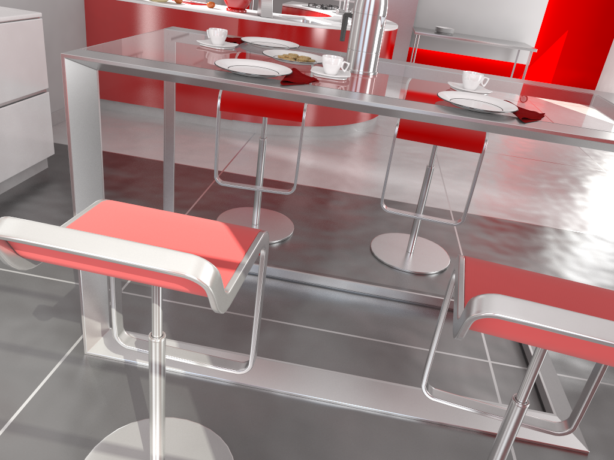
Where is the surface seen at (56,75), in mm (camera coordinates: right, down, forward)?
(-1812, -1119, 3840)

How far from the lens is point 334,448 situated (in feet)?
5.25

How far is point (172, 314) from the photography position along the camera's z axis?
2086mm

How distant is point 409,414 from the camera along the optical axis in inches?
68.8

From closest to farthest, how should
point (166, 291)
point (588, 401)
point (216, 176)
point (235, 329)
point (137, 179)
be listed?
point (588, 401)
point (235, 329)
point (166, 291)
point (216, 176)
point (137, 179)

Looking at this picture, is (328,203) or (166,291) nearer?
(166,291)

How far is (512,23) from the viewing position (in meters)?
7.29

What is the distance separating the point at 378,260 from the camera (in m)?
2.69

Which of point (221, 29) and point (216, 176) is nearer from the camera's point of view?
point (221, 29)

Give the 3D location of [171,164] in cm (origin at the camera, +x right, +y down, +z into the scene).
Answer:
(-57, -28, 224)

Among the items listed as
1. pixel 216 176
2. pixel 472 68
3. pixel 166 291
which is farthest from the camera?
pixel 472 68

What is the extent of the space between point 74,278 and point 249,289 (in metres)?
0.73

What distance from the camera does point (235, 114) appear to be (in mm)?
4250

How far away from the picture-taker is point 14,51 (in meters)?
2.65

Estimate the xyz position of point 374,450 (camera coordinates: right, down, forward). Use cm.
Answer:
(20, 67, 161)

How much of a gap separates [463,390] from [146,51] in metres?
1.55

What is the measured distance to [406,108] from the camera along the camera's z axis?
1.32m

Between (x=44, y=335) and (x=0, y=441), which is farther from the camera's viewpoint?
(x=44, y=335)

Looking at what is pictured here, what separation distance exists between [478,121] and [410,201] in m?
2.15

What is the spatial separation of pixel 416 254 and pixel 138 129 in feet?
7.94

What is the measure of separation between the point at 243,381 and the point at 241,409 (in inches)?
4.5

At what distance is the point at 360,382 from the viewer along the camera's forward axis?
1809 mm

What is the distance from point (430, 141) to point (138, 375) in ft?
4.98
